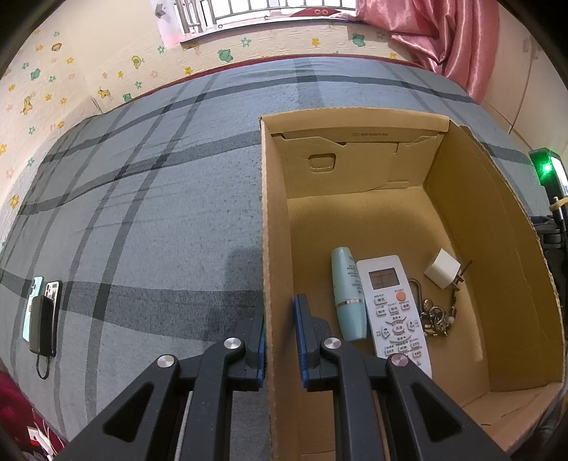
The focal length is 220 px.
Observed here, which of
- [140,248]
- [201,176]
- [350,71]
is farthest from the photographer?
[350,71]

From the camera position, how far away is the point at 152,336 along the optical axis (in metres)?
0.198

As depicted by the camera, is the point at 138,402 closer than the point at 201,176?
Yes

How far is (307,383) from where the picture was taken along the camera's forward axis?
0.067 m

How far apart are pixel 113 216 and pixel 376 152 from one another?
1.393ft

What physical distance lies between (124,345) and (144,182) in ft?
0.955

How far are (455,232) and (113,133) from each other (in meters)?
0.953

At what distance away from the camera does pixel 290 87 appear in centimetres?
45.4

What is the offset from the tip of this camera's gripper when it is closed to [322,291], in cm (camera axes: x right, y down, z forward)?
(4.0, 0.9, 7.4)

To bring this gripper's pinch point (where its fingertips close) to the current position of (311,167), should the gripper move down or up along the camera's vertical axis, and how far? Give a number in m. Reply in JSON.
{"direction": "up", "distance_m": 0.121}

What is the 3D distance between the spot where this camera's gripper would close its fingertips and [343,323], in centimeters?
6.9

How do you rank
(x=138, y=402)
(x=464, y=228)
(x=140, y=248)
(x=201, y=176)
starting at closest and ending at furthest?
1. (x=138, y=402)
2. (x=464, y=228)
3. (x=140, y=248)
4. (x=201, y=176)

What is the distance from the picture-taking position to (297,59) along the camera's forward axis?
565 mm

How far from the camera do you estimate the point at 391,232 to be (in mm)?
226

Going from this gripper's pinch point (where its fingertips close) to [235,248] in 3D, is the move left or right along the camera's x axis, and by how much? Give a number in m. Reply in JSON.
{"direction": "left", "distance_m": 0.050}

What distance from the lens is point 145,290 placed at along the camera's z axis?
22.9cm

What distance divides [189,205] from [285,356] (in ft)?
0.845

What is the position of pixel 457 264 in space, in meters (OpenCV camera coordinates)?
(0.179, 0.019, 0.167)

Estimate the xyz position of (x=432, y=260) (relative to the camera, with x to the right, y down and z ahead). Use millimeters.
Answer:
(159, 15, 187)

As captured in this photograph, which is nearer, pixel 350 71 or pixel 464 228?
pixel 464 228

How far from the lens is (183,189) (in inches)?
12.32

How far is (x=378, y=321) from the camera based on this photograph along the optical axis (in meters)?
0.163

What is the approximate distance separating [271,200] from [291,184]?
0.120 meters

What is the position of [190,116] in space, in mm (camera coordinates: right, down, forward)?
(-230, -331, 453)

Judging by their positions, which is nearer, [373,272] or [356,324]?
[356,324]

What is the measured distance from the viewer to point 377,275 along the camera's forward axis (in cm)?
18.8

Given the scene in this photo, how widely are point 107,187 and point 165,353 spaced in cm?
40.2
